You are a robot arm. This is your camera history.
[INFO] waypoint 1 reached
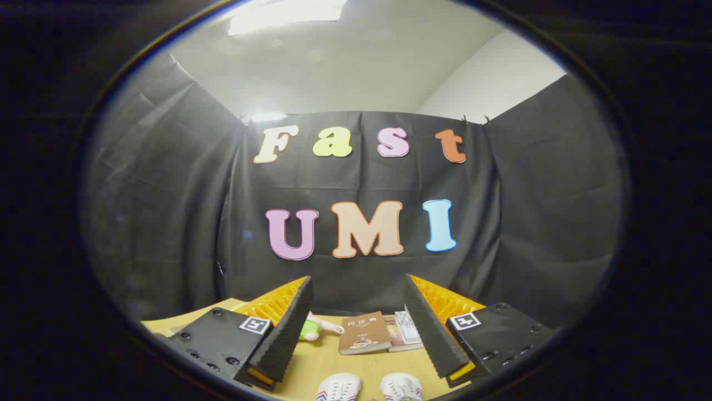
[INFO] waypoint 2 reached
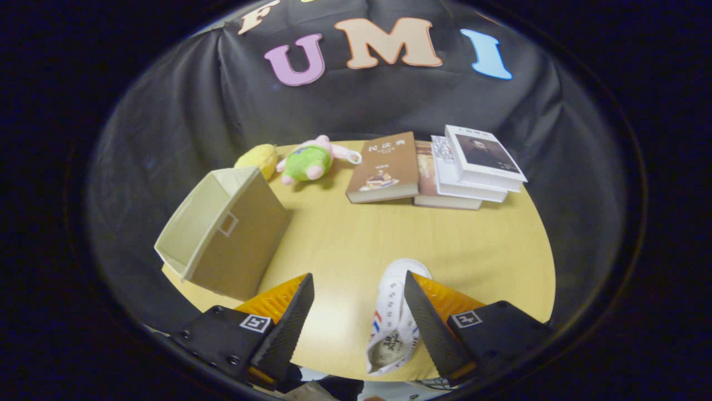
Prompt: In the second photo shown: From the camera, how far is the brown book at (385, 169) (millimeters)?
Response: 417 mm

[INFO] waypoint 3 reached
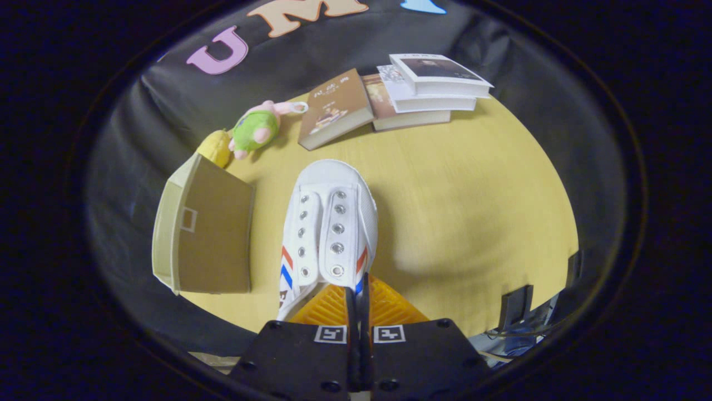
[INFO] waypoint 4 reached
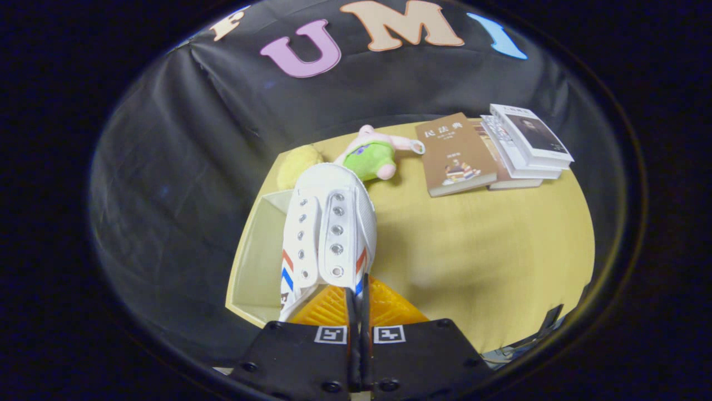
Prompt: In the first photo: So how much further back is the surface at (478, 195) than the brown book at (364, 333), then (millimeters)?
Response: 439 mm

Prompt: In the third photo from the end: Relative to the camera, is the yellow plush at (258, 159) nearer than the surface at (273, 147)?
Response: yep

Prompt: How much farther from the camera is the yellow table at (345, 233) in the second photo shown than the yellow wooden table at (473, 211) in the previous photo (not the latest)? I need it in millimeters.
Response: 128 mm

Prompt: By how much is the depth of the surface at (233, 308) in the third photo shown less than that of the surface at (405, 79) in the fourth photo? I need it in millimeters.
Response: 207 mm

